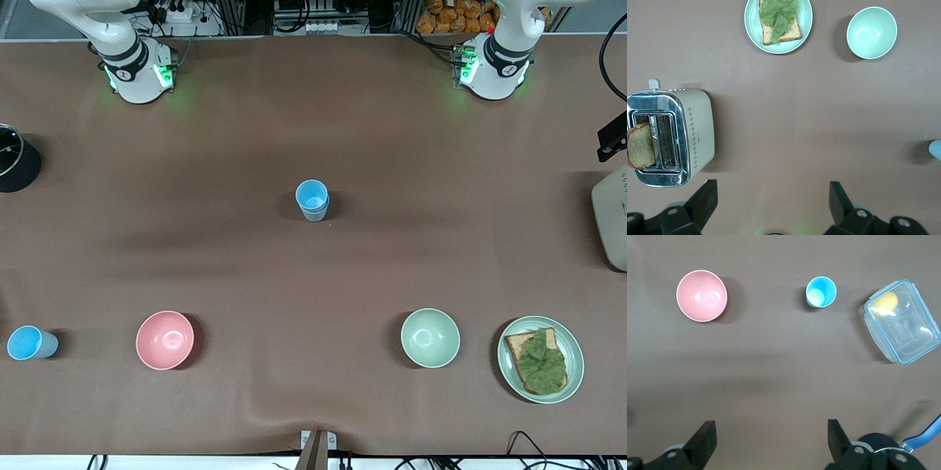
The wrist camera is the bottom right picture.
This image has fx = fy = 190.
Q: How far does the spot at <866, 268> lie from the point of view of this shot (inches)?
A: 21.6in
Q: Where along the depth axis is the spot at <804, 329>, counting from the camera (inches)?
A: 22.3in
Q: What distance separates the box located at <901, 323> from the camera (inches)?
A: 20.0in
Q: Next, the distance between the pink bowl located at <702, 295> and the lone cup located at <821, 291>. Give it in inches.
A: 13.6in
Q: What is the distance between the camera and the pink bowl located at <702, 295> (inches)?
A: 21.5in
Q: distance camera the spot at <772, 328>
Give it in inches.
A: 22.3in
